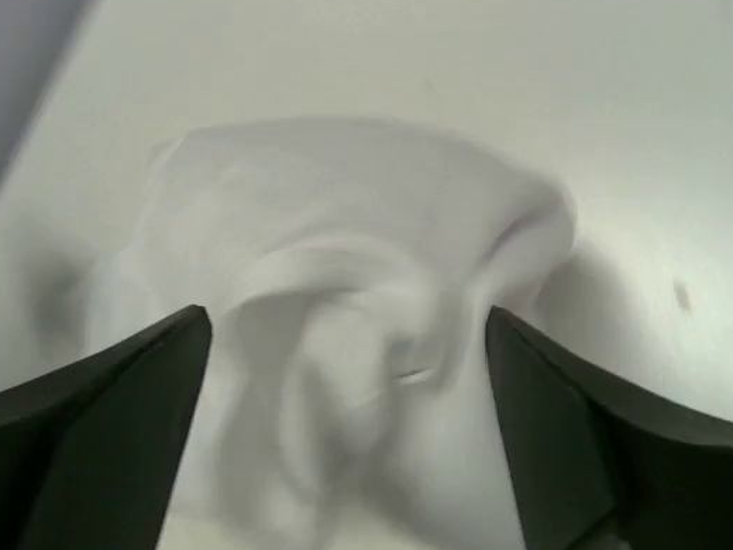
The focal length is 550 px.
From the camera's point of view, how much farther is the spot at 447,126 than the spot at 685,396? 8.8 cm
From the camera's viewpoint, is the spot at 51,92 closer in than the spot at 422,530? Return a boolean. false
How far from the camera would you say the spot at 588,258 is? 29.1 cm
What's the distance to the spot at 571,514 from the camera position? 9.5 cm
